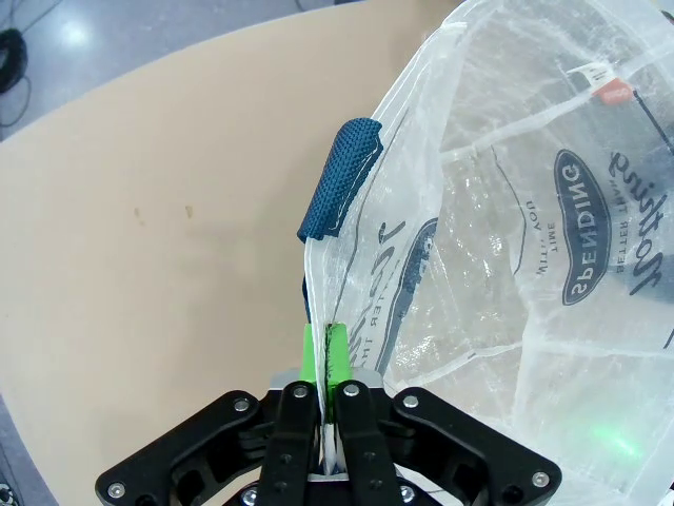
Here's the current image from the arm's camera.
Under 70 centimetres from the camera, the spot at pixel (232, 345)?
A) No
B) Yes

B

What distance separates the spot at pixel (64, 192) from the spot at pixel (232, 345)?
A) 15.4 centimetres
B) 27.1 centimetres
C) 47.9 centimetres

B

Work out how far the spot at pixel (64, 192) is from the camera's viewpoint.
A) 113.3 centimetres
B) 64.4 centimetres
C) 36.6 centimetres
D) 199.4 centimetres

C

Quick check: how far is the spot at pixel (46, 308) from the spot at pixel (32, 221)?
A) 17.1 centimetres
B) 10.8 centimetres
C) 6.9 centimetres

B

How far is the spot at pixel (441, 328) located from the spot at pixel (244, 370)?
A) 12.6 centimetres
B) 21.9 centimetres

B

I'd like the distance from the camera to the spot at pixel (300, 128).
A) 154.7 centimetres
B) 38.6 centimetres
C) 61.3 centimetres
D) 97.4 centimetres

B

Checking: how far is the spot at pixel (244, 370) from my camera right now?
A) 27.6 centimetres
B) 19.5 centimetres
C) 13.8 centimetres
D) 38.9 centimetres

D

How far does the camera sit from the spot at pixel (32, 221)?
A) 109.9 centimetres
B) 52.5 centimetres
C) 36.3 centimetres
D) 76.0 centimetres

C

